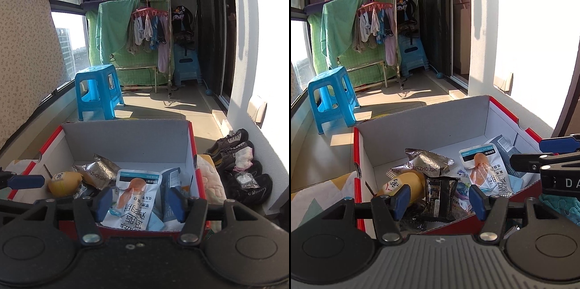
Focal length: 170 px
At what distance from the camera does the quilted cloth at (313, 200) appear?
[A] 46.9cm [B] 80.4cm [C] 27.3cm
C
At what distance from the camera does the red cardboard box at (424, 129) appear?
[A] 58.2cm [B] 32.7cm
B
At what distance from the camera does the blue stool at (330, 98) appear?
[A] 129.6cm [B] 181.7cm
A
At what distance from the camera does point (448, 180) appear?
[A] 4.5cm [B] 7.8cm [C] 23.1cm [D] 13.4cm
C
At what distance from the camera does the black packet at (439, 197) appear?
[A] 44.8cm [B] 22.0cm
B
